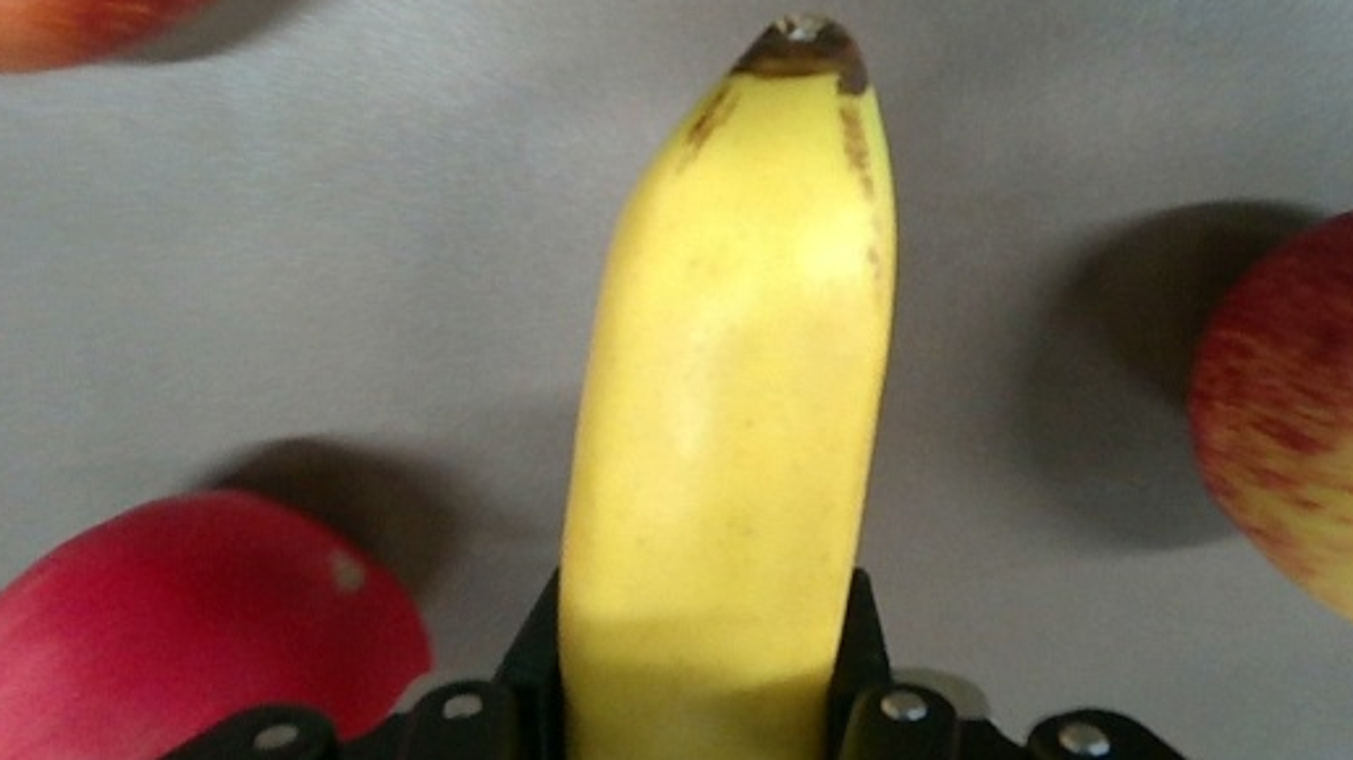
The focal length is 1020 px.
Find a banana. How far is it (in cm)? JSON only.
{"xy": [743, 323], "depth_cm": 11.0}
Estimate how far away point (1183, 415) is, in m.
0.211
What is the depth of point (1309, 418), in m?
0.156
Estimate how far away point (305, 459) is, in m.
0.206
